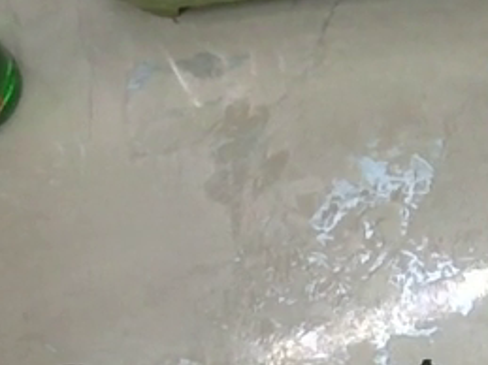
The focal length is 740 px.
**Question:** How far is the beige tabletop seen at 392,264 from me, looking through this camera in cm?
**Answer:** 37.4

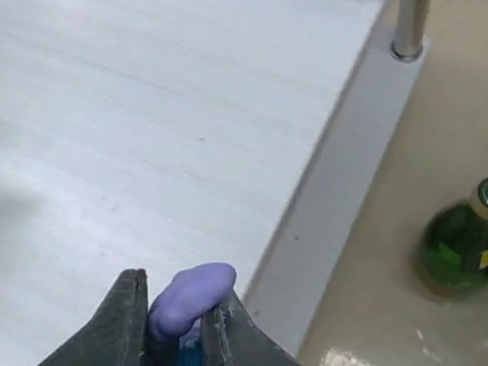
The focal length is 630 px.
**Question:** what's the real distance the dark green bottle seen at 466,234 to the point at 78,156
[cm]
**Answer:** 29.8

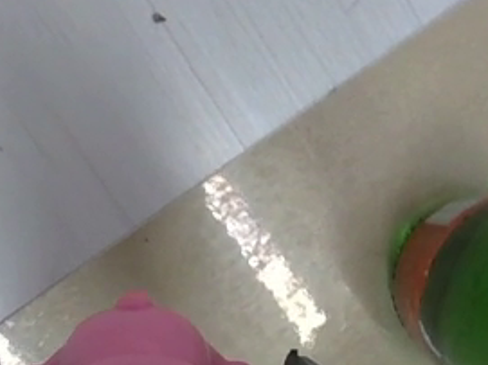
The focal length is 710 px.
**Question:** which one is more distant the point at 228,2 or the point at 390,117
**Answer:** point at 390,117

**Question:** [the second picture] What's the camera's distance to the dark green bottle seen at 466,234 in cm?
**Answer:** 46.5

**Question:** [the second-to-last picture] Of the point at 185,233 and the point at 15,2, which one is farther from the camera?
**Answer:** point at 15,2

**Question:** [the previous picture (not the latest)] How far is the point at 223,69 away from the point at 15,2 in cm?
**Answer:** 12.9

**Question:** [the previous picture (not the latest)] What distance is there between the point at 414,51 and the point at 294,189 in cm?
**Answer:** 37.4

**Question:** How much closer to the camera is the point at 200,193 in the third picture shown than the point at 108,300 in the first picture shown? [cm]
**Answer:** 15.1

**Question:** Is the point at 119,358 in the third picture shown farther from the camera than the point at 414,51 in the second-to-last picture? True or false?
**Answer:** false

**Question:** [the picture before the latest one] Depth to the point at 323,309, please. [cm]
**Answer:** 59.4

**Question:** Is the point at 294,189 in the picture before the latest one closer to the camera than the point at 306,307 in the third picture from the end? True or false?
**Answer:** true

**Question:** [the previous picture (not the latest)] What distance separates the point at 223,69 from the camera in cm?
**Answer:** 29.8

